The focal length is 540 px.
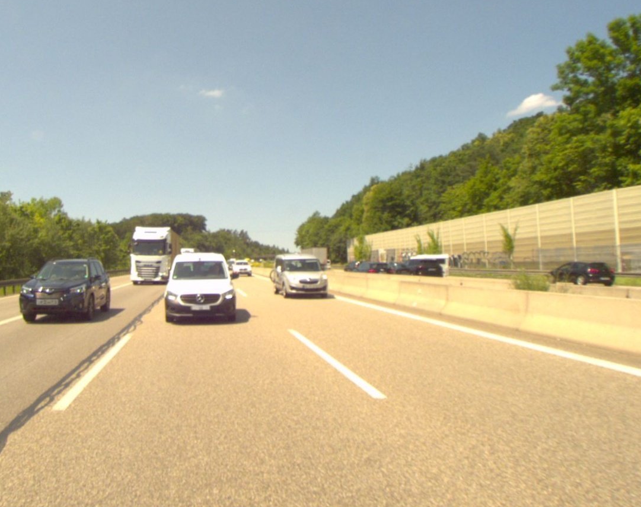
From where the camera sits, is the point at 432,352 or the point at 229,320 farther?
the point at 229,320

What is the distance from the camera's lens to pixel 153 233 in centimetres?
3515

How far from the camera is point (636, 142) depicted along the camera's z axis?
47.6 m

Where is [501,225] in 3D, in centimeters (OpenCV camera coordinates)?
(1520, -245, 5345)

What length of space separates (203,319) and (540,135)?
148 ft

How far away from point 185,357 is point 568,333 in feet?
22.2

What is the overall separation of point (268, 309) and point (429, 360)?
9626 mm

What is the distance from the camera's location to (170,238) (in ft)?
119

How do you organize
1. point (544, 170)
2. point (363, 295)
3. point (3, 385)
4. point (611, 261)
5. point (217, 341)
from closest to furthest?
point (3, 385) < point (217, 341) < point (363, 295) < point (611, 261) < point (544, 170)

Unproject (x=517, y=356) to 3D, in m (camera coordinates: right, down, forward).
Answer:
(3.02, 1.70, 9.75)

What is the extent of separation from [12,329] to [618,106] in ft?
156

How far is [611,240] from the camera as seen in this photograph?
1613 inches

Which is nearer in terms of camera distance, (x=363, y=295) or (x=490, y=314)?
(x=490, y=314)

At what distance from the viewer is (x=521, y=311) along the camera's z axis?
1216cm

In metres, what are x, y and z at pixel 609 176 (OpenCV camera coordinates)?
(19.91, -5.48, 45.06)

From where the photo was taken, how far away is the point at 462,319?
1423 cm

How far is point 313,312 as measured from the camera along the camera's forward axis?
17093 millimetres

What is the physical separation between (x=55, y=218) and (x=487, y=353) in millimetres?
54109

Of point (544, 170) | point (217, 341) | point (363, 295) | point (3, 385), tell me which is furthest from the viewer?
point (544, 170)

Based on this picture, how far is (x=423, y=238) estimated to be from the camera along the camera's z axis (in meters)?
70.5

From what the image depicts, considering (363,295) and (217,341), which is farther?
(363,295)

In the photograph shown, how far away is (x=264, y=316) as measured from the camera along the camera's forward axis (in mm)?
15862

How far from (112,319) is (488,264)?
150 ft
